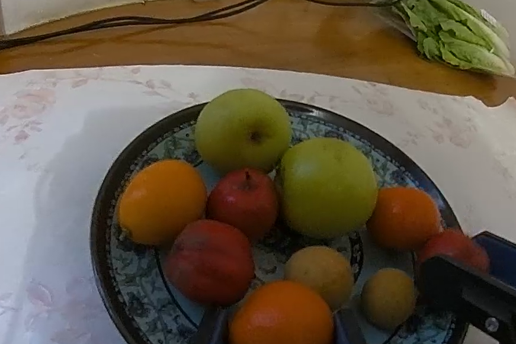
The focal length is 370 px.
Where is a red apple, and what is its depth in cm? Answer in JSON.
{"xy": [244, 198], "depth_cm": 13.9}
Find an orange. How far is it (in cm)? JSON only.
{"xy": [280, 332], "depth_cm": 10.5}
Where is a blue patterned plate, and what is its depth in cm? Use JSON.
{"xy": [155, 318], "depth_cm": 12.4}
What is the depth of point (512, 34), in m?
0.513
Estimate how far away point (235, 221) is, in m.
0.139
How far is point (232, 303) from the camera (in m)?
0.124
